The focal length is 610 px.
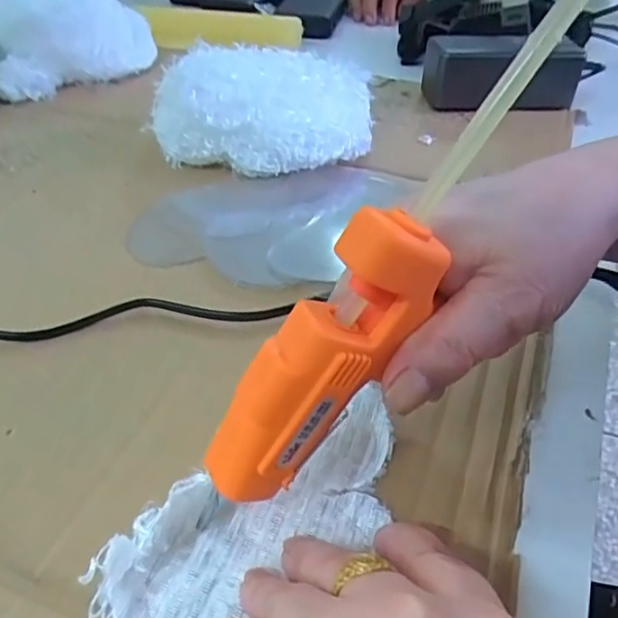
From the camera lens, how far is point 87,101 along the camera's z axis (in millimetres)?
587

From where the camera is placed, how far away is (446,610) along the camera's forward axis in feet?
0.471

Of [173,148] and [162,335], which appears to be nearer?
[162,335]

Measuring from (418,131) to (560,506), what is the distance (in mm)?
356

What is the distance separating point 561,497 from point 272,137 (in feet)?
0.958

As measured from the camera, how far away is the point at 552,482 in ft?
0.853

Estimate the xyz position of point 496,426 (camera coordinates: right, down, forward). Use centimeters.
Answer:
(8.5, 5.3, 27.6)

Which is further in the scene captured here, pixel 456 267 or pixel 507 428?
pixel 507 428

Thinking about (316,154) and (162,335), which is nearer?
(162,335)

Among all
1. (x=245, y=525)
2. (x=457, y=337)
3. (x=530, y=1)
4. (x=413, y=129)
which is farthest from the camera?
(x=530, y=1)

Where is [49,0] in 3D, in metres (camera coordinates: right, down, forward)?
(-0.230, -0.273, 0.542)

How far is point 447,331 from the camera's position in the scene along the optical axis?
200 millimetres

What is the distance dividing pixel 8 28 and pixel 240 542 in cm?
53.4

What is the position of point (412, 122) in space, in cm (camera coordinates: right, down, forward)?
(9.1, -16.4, 53.8)

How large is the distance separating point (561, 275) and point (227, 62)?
1.071 ft

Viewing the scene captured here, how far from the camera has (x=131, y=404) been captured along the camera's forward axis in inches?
11.20

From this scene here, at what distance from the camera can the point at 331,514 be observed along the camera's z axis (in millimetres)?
238

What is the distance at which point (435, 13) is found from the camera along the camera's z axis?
0.694 m

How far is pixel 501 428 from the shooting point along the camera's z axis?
0.275 metres

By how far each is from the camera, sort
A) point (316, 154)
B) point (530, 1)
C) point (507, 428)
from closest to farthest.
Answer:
point (507, 428) < point (316, 154) < point (530, 1)

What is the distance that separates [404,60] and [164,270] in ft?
1.452

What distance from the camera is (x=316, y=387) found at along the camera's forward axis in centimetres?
19.3

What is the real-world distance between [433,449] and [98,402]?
154 millimetres
